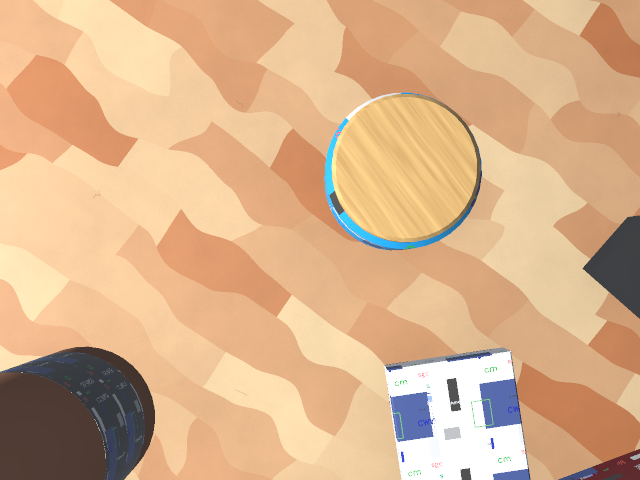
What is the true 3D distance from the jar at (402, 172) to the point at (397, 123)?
about 26 mm
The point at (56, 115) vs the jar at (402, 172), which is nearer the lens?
the jar at (402, 172)
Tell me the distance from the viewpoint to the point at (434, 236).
about 587 mm
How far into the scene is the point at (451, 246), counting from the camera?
about 679 mm
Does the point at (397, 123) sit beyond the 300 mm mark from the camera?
yes
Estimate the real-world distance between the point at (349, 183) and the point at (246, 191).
about 125 mm
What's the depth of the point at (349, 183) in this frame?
about 571 mm
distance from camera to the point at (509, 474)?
about 646 mm
